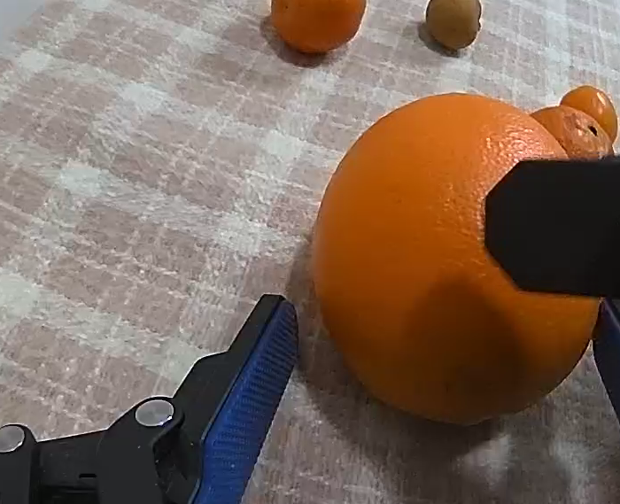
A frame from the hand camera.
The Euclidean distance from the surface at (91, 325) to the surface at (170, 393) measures 2.5 cm.
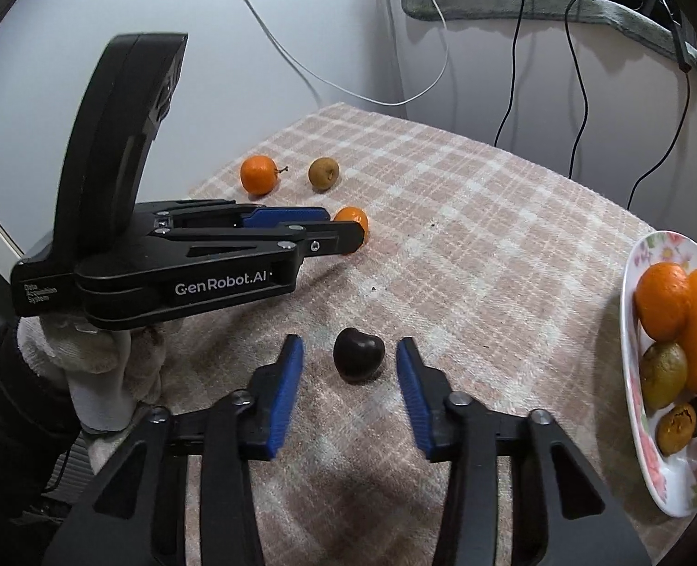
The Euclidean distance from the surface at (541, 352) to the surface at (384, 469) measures 9.3 cm.
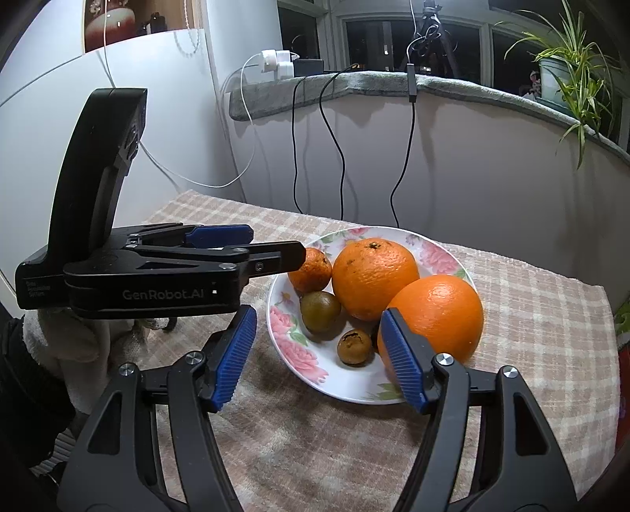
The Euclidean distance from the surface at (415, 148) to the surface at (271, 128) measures 30.6 cm.
